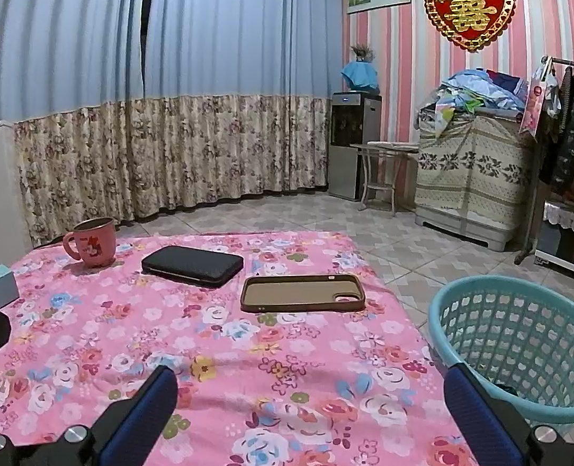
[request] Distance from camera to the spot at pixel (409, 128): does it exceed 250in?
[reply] nope
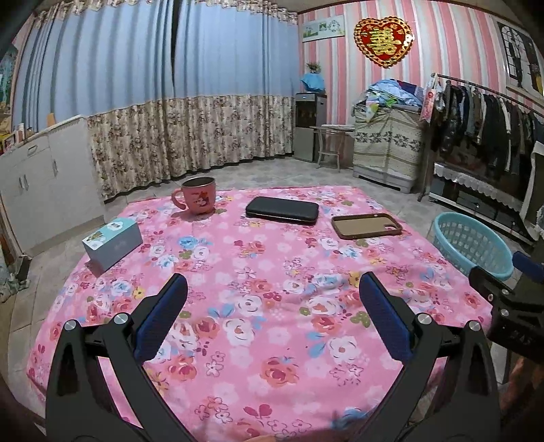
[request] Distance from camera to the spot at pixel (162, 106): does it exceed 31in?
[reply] yep
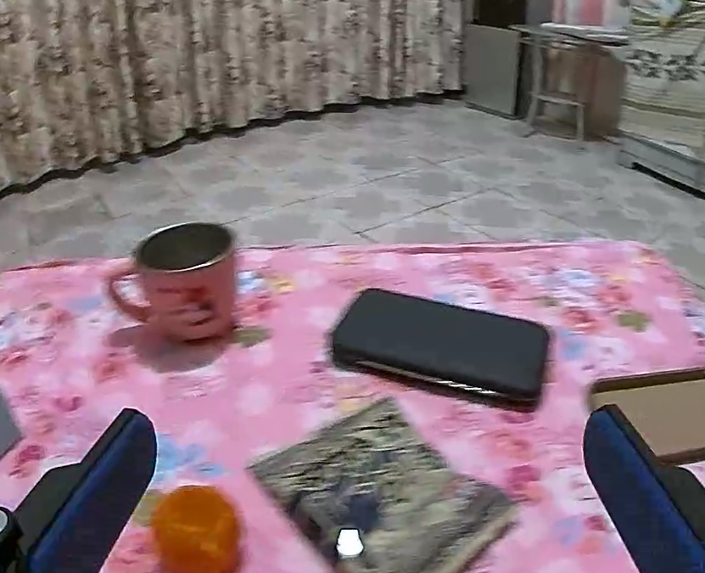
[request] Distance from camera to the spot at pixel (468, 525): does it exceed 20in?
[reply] nope
